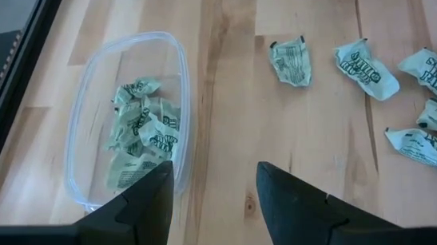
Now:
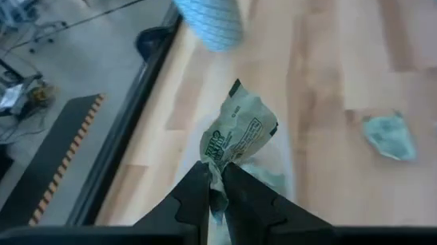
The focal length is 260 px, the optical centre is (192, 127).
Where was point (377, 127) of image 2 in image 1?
[282, 53]
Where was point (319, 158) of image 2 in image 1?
[226, 88]
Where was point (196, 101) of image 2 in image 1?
[104, 30]
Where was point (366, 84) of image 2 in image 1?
[278, 8]
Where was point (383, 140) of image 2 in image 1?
[286, 67]
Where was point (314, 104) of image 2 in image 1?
[226, 31]
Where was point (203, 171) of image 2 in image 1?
on the gripper
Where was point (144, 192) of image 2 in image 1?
[45, 136]
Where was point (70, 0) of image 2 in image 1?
out of view
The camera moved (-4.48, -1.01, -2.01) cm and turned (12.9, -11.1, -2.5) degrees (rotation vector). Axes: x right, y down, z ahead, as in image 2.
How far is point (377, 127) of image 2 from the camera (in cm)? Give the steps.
Same point in image 1: (282, 53)
Lens distortion: small
Corrected for the turn = (282, 53) rotated by (-12.9, 11.1, 2.5) degrees = (341, 115)
Disparity in x = 341 - 377 = -36 px
Pixels from centre = 341 - 192 = 149 px
Depth = (focal length · move right - pixels from centre · move ahead) / disparity = (260 · (-4.48) - 149 · (-2.01)) / (-36) = (-1164.8 - (-299.49)) / (-36) = -865.31 / (-36) = 24.0 cm
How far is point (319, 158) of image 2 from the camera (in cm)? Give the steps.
Same point in image 1: (226, 88)
Lens distortion: small
Corrected for the turn = (226, 88) rotated by (-12.9, 11.1, 2.5) degrees = (279, 149)
Disparity in x = 279 - 319 = -40 px
Pixels from centre = 279 - 192 = 87 px
Depth = (focal length · move right - pixels from centre · move ahead) / disparity = (260 · (-4.48) - 87 · (-2.01)) / (-40) = (-1164.8 - (-174.87)) / (-40) = -989.93 / (-40) = 24.7 cm
